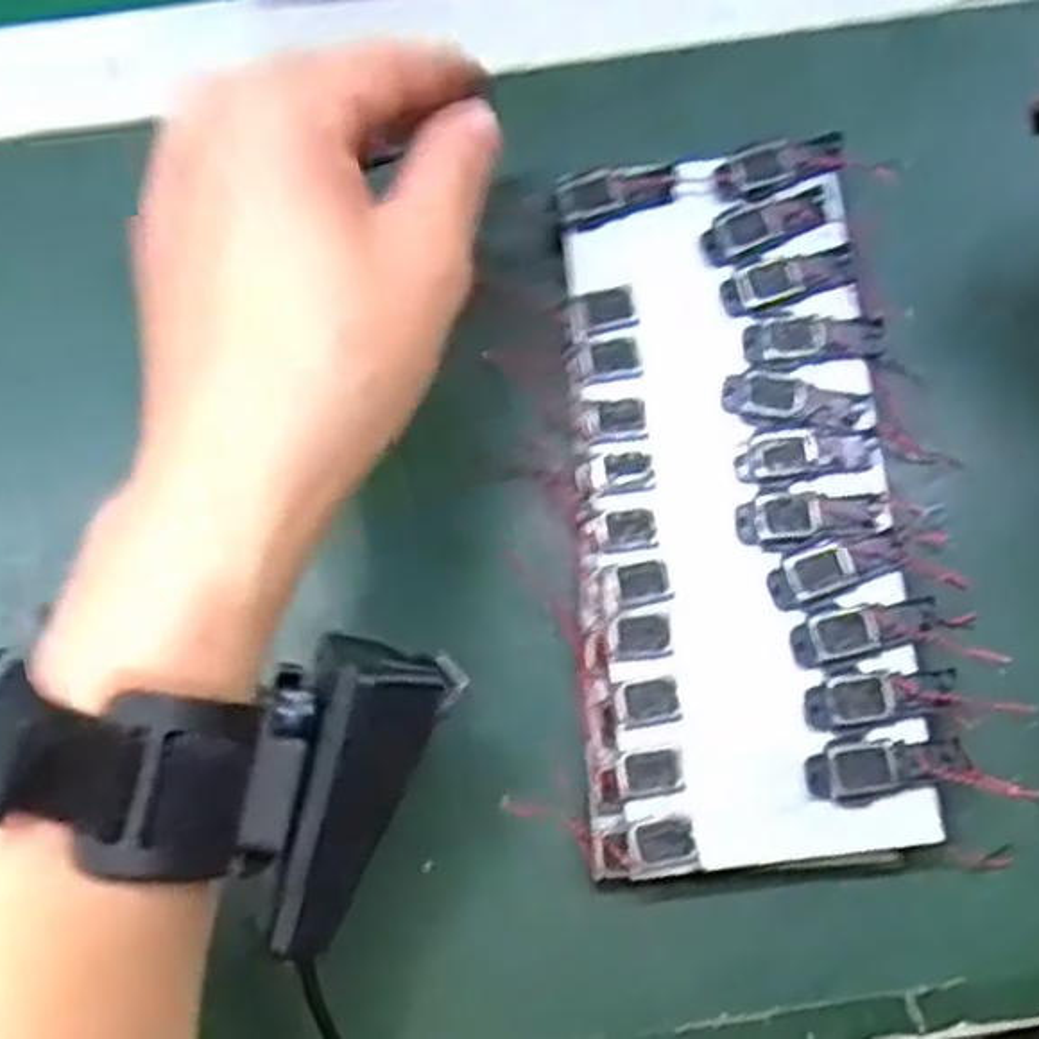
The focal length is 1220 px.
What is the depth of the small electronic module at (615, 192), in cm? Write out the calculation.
Edge pixels: (556, 207), (677, 174)
Real size ≈ 3.7 cm
Size in pixels = √((677 − 556)² + (207 − 174)²) = 125 px
Depth = focal length × real size ÷ size in pixels = 1220 × 3.7 ÷ 125 = 36.1 cm
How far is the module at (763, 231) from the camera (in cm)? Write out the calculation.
Edge pixels: (701, 250), (824, 197)
Real size ≈ 3.9 cm
Size in pixels = √((824 − 701)² + (250 − 197)²) = 134 px
Depth = focal length × real size ÷ size in pixels = 1220 × 3.9 ÷ 134 = 35.5 cm
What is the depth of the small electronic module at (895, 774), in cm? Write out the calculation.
Edge pixels: (805, 781), (965, 757)
Real size ≈ 4.2 cm
Size in pixels = √((965 − 805)² + (781 − 757)²) = 162 px
Depth = focal length × real size ÷ size in pixels = 1220 × 4.2 ÷ 162 = 31.6 cm
